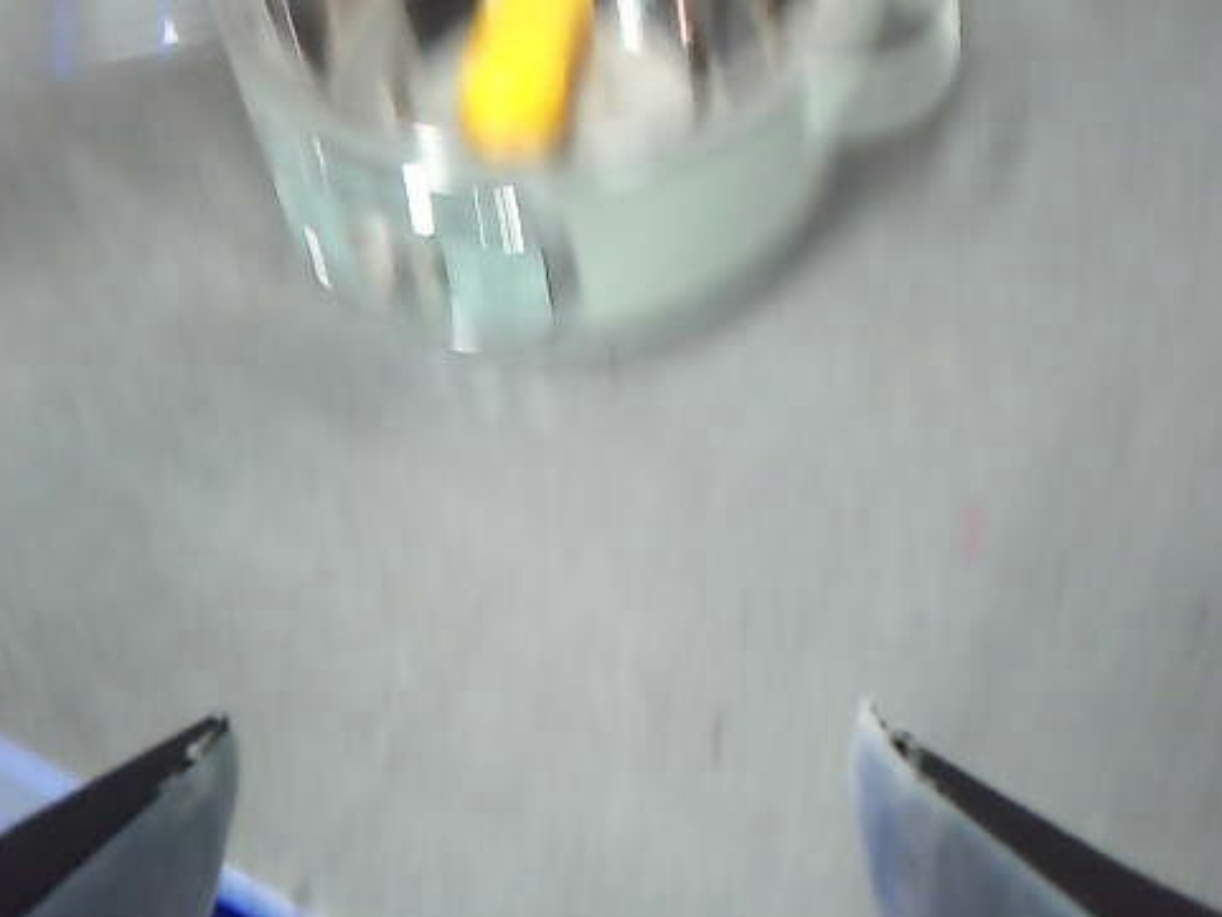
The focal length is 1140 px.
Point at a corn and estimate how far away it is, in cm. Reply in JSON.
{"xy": [529, 24], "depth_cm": 45.5}
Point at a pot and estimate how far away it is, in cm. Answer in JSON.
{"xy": [699, 199], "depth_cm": 38.9}
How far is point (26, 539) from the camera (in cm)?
46.6
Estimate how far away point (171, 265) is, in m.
0.509
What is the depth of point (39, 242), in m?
0.515
